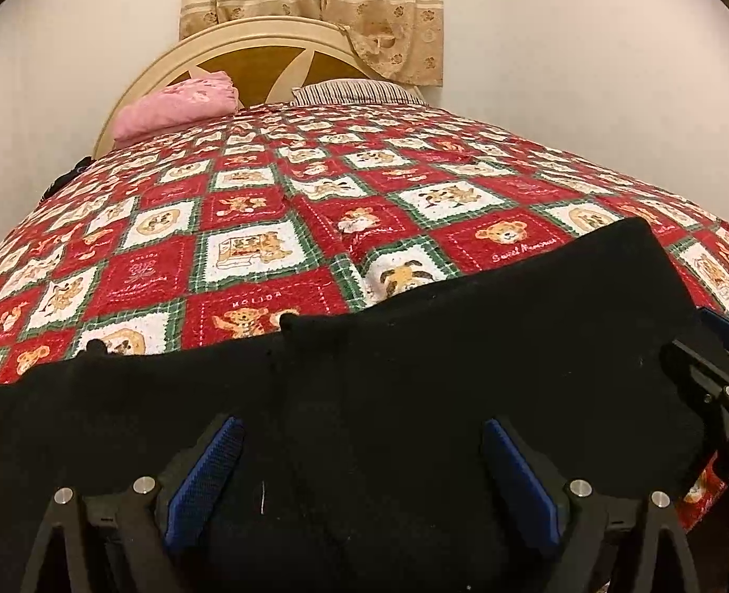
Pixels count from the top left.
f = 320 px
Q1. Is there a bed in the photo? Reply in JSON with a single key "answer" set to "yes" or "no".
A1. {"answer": "yes"}

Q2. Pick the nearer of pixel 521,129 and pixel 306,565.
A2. pixel 306,565

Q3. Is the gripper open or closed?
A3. It is open

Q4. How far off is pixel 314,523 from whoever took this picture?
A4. 3.1 in

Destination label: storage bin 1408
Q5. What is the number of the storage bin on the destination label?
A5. Bin 1408

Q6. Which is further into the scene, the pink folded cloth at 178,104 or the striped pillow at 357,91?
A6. the striped pillow

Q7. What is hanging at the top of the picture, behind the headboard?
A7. It is a beige patterned curtain.

